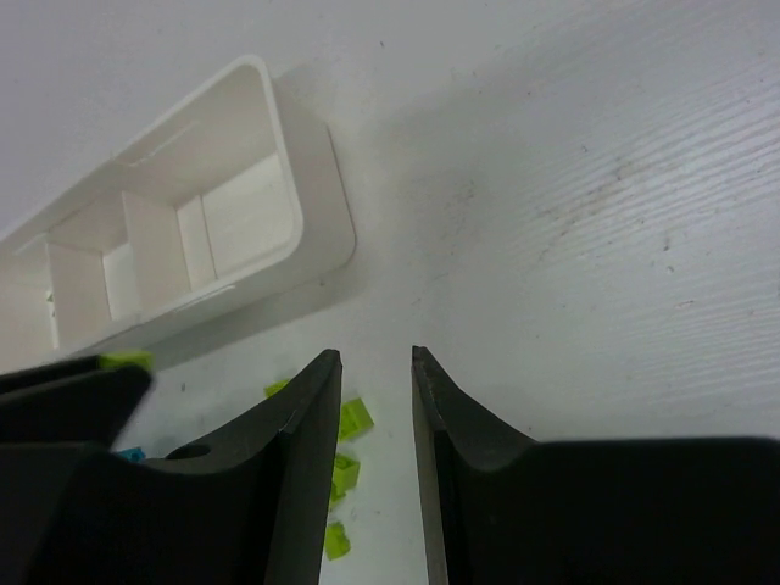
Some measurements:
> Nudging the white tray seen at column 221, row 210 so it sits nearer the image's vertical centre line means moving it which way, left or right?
Right.
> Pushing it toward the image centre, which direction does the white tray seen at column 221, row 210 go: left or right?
Right.
